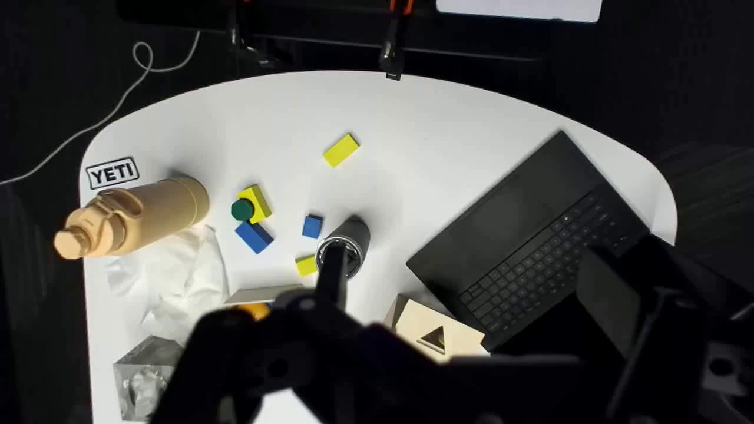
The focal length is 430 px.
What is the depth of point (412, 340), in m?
0.677
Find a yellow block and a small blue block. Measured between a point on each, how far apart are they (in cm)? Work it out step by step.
Yellow block: pixel (341, 151), depth ≈ 74.0 cm
Small blue block: pixel (311, 226), depth ≈ 77.1 cm
Offset in the image plane ≈ 14.1 cm
Depth offset = 77.1 - 74.0 = 3.1 cm
Total distance = sqrt(offset in the image plane^2 + depth offset^2) = sqrt(14.1^2 + 3.1^2) = 14.4 cm
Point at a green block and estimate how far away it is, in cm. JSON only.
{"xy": [241, 209], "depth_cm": 76.0}
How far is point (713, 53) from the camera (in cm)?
120.3
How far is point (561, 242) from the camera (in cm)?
73.9
